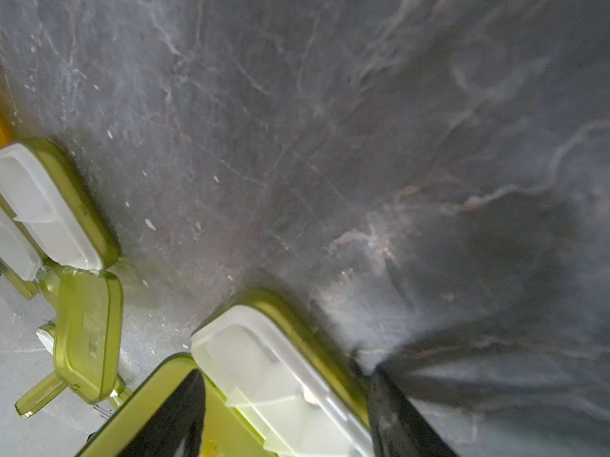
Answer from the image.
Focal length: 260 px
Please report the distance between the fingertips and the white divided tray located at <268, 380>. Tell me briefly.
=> It's 1.6 cm.
